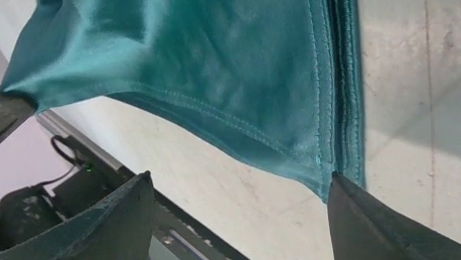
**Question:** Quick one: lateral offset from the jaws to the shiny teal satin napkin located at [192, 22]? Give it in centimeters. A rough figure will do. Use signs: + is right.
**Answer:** -2

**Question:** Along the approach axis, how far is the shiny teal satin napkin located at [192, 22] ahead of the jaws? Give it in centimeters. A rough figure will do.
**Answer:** 8

